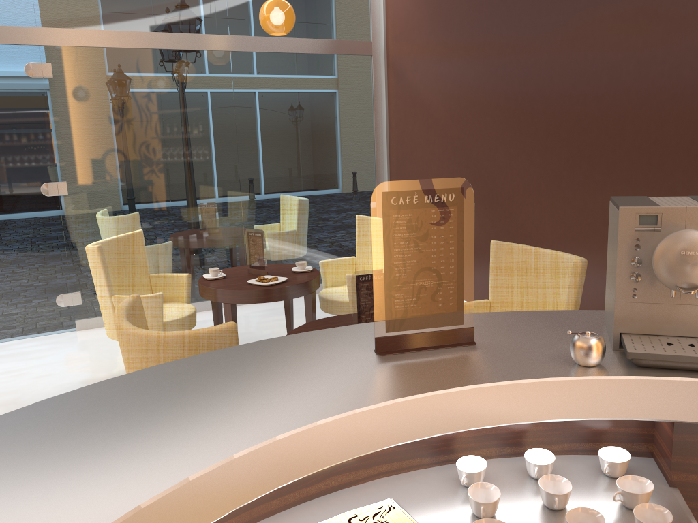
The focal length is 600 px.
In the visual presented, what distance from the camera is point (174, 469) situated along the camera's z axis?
973 mm

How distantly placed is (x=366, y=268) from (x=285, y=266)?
69 centimetres

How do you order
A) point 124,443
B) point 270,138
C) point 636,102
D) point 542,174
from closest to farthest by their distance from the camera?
point 124,443
point 636,102
point 542,174
point 270,138

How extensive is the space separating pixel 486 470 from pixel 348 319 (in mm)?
1816

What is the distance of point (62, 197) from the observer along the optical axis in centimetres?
532

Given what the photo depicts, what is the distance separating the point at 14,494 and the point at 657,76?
365 cm

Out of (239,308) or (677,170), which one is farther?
(239,308)

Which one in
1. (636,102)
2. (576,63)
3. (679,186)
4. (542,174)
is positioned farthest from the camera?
(542,174)

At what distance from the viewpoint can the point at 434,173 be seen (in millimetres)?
5888

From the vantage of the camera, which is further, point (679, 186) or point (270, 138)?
point (270, 138)

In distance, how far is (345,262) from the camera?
4.95 metres

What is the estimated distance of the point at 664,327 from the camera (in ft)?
4.54

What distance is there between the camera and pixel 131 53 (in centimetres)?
538

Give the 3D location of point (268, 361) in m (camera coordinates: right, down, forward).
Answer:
(-0.19, 0.24, 1.44)

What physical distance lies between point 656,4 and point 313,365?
3.17 meters

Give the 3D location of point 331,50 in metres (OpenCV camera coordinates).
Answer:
(-0.18, -2.17, 6.21)

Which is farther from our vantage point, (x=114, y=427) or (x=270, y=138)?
(x=270, y=138)

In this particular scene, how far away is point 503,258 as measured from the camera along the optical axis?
3.46 meters

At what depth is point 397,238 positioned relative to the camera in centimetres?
143

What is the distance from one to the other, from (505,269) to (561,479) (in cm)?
222

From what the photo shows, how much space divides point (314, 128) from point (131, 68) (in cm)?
184

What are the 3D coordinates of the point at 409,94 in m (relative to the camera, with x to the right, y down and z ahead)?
(0.61, -1.69, 6.12)

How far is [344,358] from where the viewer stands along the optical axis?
1443 mm
